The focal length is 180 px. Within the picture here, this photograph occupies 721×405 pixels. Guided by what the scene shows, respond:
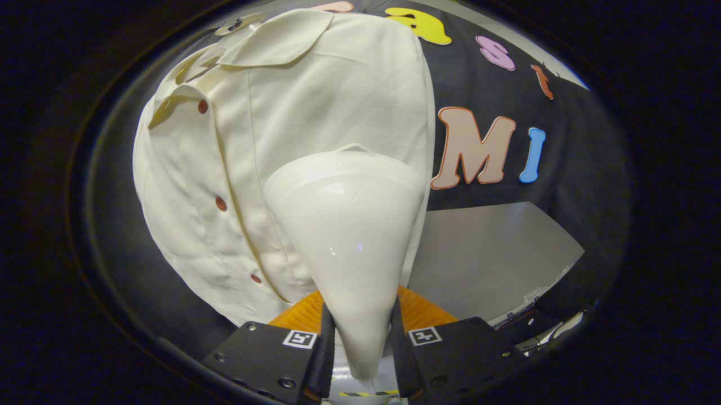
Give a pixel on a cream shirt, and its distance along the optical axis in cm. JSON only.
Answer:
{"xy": [281, 146], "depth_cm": 11.3}

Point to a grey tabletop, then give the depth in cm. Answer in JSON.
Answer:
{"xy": [495, 259], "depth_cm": 27.4}

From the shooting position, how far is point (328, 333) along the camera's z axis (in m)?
0.075

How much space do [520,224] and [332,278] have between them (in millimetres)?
503

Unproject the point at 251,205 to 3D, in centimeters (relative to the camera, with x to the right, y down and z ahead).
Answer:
(-9.4, -0.1, 12.8)

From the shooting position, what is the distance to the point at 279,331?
6.4 cm

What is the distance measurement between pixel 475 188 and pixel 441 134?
0.272 m

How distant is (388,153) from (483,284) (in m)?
0.290

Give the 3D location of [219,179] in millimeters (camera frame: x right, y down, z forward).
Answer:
(-122, -26, 113)

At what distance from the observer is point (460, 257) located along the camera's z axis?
0.964 feet

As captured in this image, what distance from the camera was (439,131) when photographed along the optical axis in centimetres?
44.8

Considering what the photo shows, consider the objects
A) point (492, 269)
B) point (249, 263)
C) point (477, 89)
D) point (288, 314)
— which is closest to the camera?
point (288, 314)

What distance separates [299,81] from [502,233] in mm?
475

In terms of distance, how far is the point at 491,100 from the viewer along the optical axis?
377 millimetres

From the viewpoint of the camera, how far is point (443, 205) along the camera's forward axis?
2.006 ft

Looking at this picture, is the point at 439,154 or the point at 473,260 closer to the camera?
the point at 473,260

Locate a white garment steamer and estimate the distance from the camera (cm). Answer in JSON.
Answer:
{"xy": [349, 236], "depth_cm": 9.5}

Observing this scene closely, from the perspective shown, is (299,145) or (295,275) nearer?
(299,145)

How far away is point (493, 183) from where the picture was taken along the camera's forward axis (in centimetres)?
56.5

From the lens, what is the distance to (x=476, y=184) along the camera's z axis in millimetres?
564
